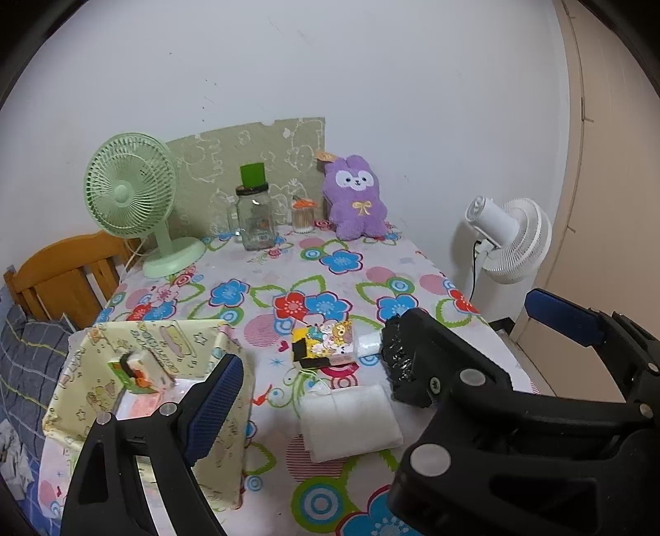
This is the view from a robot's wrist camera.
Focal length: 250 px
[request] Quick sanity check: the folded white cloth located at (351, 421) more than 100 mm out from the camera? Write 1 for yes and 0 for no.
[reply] 1
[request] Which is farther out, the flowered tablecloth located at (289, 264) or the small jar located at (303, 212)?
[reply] the small jar
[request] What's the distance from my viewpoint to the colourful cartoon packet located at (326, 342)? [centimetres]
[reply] 28.0 cm
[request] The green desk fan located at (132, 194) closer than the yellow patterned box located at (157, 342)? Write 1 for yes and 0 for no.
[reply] 0
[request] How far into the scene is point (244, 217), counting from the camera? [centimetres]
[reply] 48.7 cm
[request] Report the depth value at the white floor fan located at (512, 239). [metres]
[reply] 0.590 m
